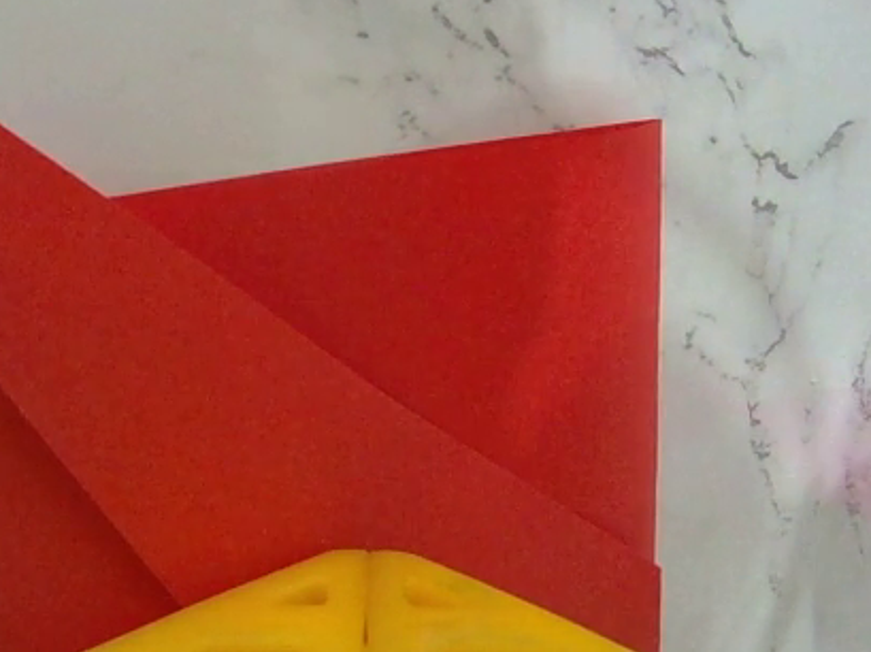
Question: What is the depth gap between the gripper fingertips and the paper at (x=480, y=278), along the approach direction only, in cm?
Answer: 1.7 cm

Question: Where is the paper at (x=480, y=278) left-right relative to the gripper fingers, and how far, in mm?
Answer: Right: 13 mm

